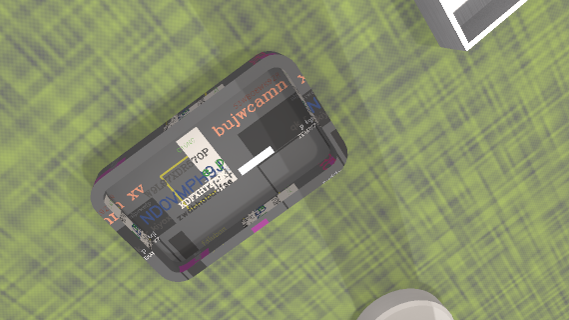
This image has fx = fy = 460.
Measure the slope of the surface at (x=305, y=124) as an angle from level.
Roughly 0 deg.
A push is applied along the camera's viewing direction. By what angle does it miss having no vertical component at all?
Roughly 68 deg.
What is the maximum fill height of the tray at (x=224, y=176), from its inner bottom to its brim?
Roughly 14mm.
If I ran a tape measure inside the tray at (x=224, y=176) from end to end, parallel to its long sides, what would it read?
Roughly 136mm.
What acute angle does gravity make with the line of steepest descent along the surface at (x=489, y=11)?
Roughly 0 deg.
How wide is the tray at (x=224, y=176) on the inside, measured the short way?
Roughly 75mm.
